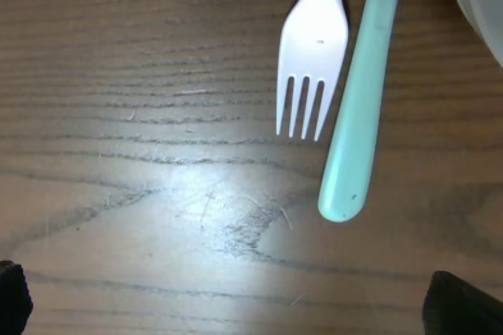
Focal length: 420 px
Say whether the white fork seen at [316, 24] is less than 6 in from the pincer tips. yep
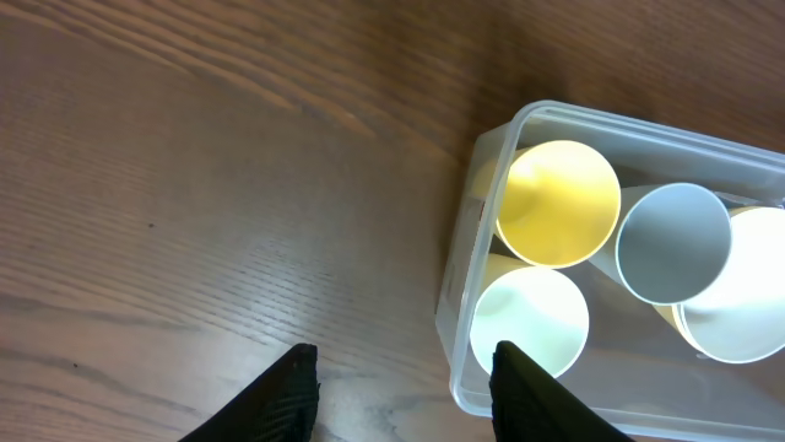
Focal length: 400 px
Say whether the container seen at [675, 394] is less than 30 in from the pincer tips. yep
